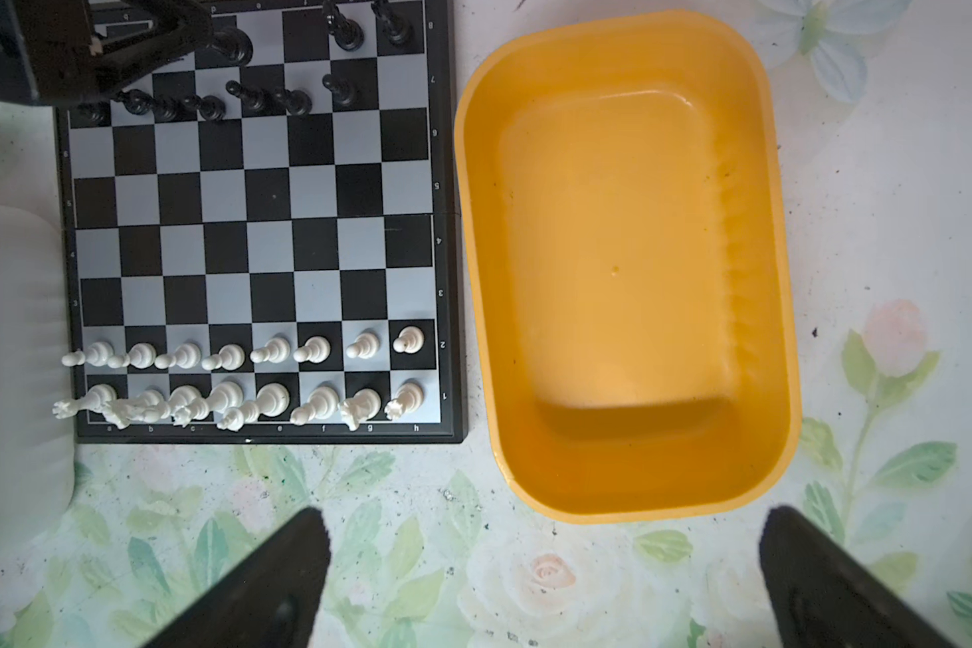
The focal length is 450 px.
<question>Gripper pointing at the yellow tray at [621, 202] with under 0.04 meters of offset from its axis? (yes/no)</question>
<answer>No.</answer>
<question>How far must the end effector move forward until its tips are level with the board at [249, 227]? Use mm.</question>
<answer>The gripper's remaining advance to be level with the board at [249, 227] is 223 millimeters.</answer>
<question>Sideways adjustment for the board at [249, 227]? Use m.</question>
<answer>To line the gripper up with the board at [249, 227], it needs to move 0.195 meters to the left.</answer>
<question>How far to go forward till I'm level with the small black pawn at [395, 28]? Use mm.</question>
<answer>In the gripper's forward direction, the gap from the tips to the small black pawn at [395, 28] measures 254 millimeters.</answer>
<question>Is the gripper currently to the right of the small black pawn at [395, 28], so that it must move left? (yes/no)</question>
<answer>Yes.</answer>
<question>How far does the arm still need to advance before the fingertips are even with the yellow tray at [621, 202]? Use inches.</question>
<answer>The approach depth from the fingertips to the yellow tray at [621, 202] is about 8.7 inches.</answer>
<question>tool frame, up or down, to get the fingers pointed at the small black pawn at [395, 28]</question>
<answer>In the tool frame, pointing straight at the small black pawn at [395, 28] requires the gripper to move up.</answer>
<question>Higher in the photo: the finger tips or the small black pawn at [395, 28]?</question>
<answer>In the photo, the small black pawn at [395, 28] appears higher than the finger tips.</answer>
